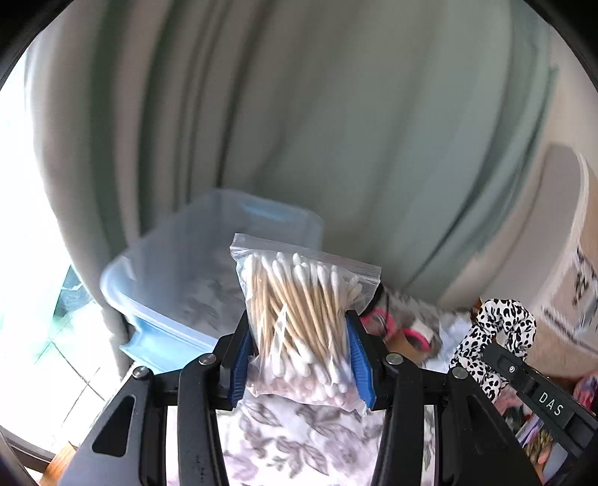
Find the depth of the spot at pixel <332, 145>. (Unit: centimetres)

37.0 cm.

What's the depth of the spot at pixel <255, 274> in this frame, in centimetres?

11.9 cm.

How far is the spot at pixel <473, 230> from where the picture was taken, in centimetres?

37.4 cm.

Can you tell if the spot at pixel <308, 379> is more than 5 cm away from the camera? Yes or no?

Yes.

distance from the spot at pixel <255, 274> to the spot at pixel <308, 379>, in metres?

0.059 m.

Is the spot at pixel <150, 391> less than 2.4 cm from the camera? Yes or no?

No.

